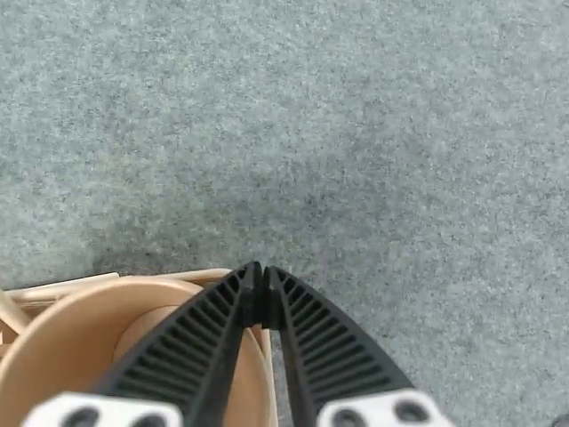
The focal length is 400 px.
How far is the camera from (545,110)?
369 mm

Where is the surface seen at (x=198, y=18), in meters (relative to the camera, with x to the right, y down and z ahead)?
(-0.066, -0.156, 0.327)

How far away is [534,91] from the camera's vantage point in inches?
14.57

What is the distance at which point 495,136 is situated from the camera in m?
0.356

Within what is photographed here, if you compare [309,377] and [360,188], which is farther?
[360,188]

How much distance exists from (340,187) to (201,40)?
0.162 m

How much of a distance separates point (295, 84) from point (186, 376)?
0.283 metres

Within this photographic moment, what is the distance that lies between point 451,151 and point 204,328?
0.304m

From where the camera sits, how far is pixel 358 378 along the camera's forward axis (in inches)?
3.42

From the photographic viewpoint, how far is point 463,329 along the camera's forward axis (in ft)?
1.060

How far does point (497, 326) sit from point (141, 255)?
284 millimetres

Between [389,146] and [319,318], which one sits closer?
[319,318]

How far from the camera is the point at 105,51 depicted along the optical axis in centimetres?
31.0

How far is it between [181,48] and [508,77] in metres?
0.289

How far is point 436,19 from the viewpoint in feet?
1.191

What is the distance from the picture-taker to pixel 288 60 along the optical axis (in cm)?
33.4

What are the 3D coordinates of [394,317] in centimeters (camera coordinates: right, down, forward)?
(8.8, 8.2, 31.6)

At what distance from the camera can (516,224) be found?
0.345 meters

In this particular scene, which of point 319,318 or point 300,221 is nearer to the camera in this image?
point 319,318

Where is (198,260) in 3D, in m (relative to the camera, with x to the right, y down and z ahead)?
(-0.060, 0.035, 0.295)

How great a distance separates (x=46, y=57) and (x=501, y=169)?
1.240 feet
